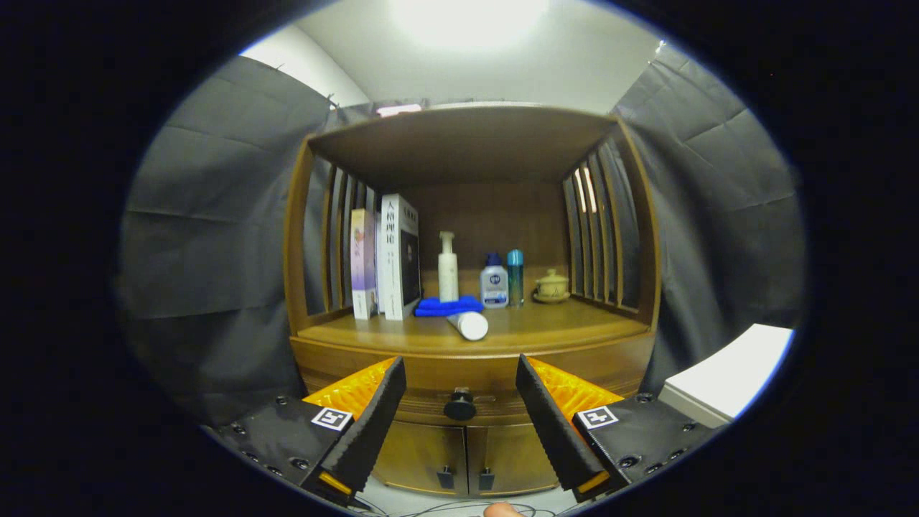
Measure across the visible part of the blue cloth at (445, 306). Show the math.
Actual span ≈ 12.7 cm
Opposite edges: (416, 307), (481, 305)
Span in pixels = sqrt((481 - 416)^2 + (307 - 305)^2) = 65 px
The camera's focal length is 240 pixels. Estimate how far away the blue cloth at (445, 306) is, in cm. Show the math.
Depth = focal length * actual span / span in pixels = 240 * 12.7 / 65 = 46.9 cm
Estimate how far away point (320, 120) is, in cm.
92.2
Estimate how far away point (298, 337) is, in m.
0.281
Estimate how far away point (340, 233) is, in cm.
42.8
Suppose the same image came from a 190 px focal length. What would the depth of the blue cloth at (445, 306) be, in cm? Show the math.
Depth = focal length * actual span / span in pixels = 190 * 12.7 / 65 = 37.1 cm
